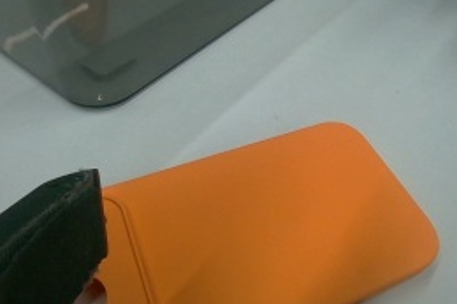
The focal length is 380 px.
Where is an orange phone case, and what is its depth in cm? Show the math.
Position in the image: (278, 229)
Endpoints: (108, 295), (414, 203)
Span in the image = sqrt((414 - 108)^2 + (295 - 203)^2) = 320 px
Physical span ≈ 11.9 cm
Distance from the camera = focal length * physical span / span in the image = 380 * 11.9 / 320 = 14.1 cm
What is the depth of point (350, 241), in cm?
14.3
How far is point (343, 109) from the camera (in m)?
0.201
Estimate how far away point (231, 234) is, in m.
0.140
